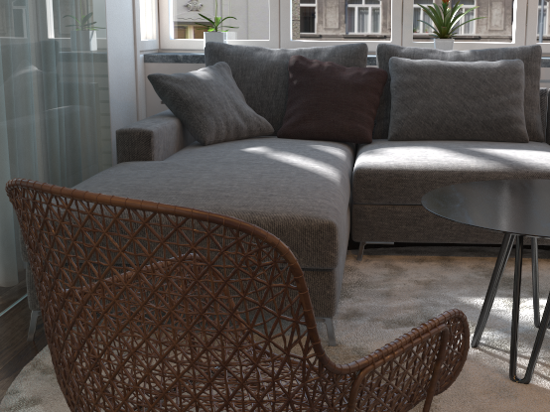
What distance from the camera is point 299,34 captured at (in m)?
60.2

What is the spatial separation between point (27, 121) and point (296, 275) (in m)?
2.21

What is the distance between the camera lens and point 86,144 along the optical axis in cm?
388

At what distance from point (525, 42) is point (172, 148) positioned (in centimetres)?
218

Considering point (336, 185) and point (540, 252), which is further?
point (540, 252)

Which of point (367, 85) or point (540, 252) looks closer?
point (540, 252)

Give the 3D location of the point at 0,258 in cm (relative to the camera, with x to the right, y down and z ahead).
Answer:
(-92, 18, 304)

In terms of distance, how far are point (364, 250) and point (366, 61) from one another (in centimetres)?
109

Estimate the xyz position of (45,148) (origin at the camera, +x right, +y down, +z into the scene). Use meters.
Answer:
(-0.87, -0.22, 3.41)

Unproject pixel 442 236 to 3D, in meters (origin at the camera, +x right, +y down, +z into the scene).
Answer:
(0.68, 0.13, 3.55)

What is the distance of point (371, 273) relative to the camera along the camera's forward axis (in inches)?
135

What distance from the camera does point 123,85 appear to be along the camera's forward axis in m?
4.41

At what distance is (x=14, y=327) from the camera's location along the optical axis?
2.93 m

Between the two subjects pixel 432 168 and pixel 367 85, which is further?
pixel 367 85

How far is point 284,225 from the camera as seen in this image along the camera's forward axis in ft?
8.56

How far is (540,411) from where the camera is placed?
7.19 feet

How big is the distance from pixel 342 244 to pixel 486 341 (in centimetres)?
54

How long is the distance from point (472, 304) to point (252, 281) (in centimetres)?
194

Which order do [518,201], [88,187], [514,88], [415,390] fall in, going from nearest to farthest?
[415,390]
[518,201]
[88,187]
[514,88]

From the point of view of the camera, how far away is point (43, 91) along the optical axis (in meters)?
3.38

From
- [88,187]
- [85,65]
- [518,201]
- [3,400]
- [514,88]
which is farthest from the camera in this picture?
[514,88]

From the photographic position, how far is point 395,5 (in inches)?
191

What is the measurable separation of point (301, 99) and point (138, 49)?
0.98 metres
